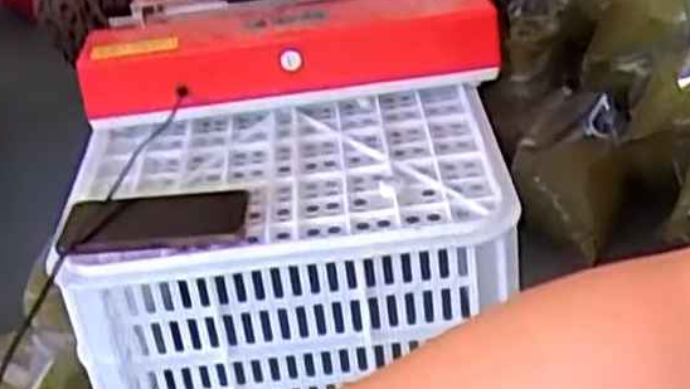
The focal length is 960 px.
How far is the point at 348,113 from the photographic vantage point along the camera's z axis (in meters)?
1.048

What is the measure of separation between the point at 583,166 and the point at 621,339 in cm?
98.0

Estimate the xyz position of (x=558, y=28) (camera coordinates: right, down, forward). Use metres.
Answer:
(0.339, -0.264, 1.531)

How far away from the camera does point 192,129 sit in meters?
1.033

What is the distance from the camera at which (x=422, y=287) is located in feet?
2.735

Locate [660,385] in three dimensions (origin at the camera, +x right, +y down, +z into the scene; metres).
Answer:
(0.107, 0.065, 0.328)

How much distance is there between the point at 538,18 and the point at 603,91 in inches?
9.18

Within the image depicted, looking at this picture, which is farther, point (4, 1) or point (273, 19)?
point (4, 1)

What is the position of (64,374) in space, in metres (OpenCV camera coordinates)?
(-0.297, 0.191, 1.021)

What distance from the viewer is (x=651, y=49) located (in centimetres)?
123.7

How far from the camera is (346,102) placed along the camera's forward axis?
104.2 cm

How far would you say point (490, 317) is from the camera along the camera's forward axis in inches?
14.72

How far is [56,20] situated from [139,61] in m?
0.421

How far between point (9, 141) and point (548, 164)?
97.0 centimetres

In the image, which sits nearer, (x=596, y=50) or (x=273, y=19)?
(x=273, y=19)

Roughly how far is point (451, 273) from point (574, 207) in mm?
520

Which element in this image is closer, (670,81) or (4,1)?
(670,81)

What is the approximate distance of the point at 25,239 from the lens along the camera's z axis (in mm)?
1586

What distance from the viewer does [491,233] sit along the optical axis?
2.657 ft

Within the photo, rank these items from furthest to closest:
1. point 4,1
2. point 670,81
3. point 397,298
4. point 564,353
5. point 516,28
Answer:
point 4,1
point 516,28
point 670,81
point 397,298
point 564,353

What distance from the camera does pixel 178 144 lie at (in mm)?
1021

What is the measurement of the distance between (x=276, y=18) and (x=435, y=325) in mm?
404

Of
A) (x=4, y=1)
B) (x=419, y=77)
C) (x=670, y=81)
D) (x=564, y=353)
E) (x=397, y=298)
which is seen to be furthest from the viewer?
(x=4, y=1)
